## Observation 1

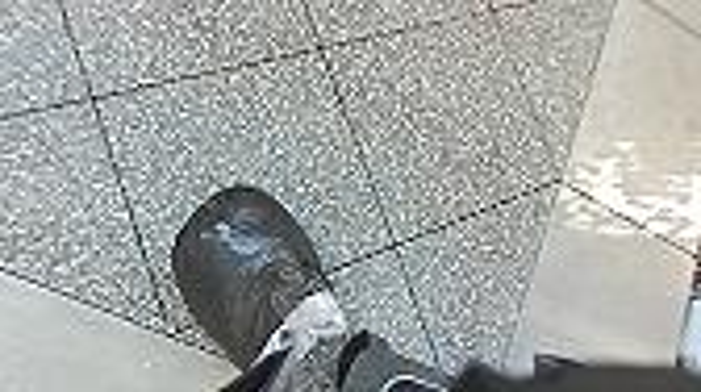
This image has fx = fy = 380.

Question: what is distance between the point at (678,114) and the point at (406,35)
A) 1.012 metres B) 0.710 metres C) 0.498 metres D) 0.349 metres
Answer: A)

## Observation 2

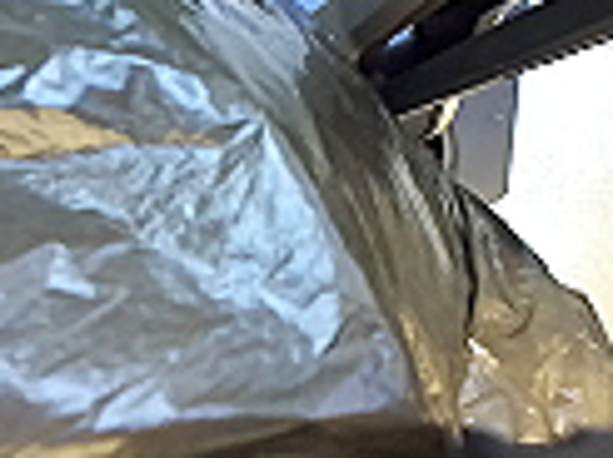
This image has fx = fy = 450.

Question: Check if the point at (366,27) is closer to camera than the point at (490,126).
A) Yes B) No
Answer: A)

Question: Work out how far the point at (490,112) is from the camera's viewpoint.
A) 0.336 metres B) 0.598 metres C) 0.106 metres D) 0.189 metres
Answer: B)

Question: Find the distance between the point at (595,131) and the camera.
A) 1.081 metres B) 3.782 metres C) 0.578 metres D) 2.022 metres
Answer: A)

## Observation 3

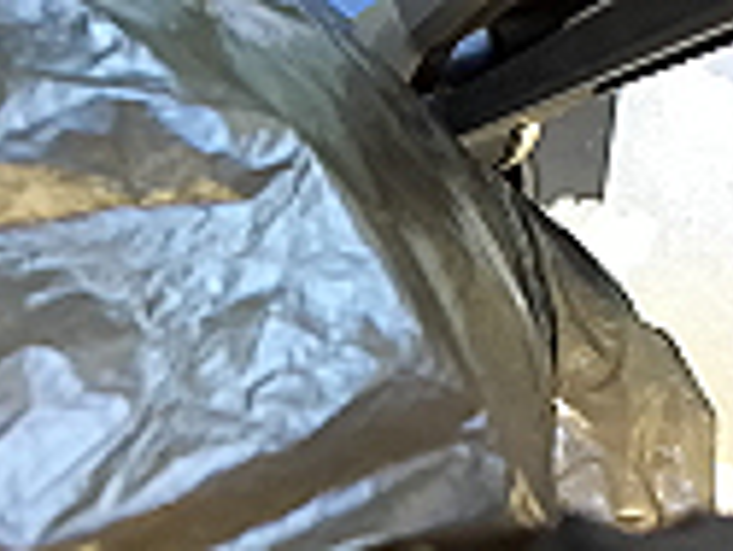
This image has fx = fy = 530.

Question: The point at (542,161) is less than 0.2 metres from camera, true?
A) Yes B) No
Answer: B)

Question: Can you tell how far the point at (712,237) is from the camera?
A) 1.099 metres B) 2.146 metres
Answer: A)

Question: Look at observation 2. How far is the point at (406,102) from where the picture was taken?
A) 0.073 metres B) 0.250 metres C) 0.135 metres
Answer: B)

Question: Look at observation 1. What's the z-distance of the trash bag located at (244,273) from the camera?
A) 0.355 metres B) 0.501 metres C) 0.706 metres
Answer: C)

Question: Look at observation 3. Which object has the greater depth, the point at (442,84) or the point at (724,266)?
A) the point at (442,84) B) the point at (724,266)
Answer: B)

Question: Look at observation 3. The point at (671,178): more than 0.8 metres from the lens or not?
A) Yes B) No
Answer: A)

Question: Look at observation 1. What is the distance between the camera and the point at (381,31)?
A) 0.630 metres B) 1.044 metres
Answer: B)

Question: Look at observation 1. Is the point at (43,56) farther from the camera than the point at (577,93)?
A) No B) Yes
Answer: A)

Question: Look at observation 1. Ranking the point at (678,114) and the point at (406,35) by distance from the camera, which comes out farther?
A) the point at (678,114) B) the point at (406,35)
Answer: A)

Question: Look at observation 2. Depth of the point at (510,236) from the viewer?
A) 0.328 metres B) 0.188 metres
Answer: B)

